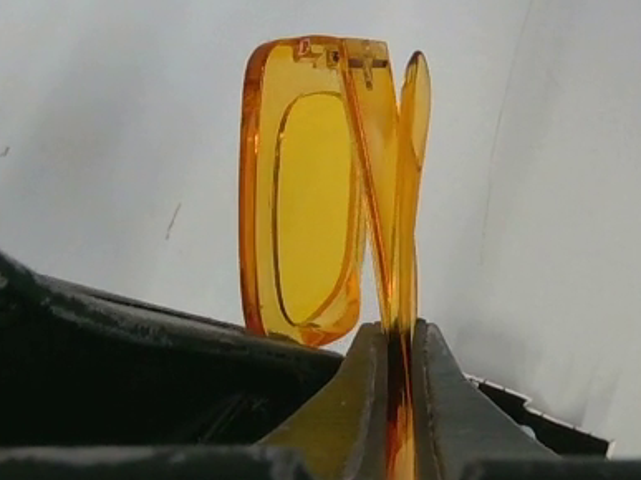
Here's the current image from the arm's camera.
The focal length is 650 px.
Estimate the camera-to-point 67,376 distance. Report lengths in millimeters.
101 mm

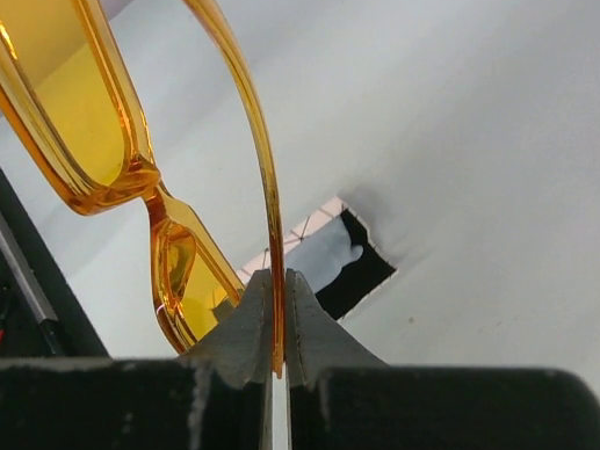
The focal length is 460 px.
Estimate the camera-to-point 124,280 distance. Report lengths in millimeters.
487 mm

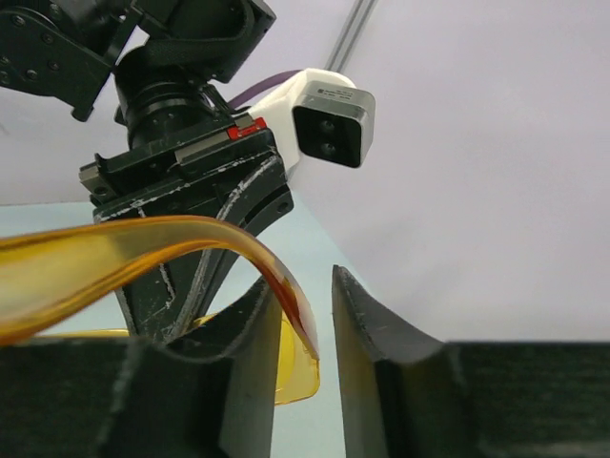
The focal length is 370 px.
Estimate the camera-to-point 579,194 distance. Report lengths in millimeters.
546 mm

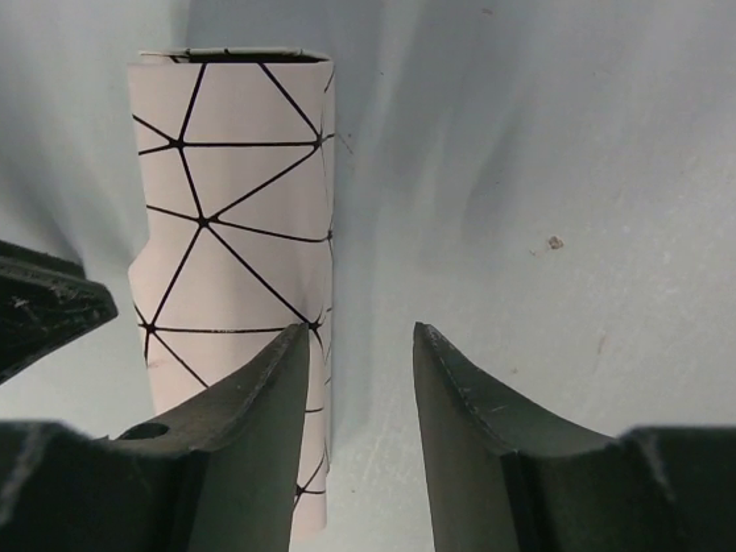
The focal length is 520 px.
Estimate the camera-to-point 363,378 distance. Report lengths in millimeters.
198 mm

